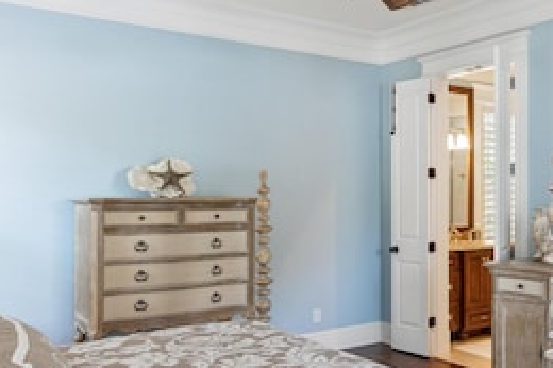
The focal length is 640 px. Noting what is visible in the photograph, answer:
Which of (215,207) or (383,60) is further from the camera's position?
(383,60)

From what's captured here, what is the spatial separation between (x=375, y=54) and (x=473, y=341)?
9.15ft

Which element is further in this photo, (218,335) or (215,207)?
(215,207)

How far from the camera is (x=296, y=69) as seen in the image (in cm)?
528

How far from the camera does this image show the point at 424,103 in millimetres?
5102

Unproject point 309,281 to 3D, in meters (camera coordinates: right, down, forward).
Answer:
(0.30, 0.81, 5.28)

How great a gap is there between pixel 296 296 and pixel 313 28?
218cm

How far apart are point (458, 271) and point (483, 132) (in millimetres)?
1807

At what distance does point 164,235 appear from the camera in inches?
162

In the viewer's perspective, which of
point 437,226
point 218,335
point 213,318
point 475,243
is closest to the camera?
point 218,335

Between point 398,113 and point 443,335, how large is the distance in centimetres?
189

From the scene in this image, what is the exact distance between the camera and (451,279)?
570 cm

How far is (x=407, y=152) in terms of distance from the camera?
207 inches

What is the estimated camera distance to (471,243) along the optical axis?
20.1 ft

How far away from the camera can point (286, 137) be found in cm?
523

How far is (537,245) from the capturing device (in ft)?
12.8

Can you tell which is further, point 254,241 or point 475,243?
point 475,243

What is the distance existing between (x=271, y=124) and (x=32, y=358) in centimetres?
362

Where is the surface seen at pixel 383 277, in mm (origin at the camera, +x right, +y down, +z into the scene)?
(976, 841, 5597)

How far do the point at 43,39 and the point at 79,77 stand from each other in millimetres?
301

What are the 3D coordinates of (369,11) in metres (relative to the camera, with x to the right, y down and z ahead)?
(0.73, -1.31, 4.87)

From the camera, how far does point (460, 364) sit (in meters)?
4.82

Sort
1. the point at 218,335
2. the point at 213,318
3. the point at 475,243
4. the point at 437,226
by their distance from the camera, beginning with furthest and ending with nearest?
the point at 475,243 → the point at 437,226 → the point at 213,318 → the point at 218,335
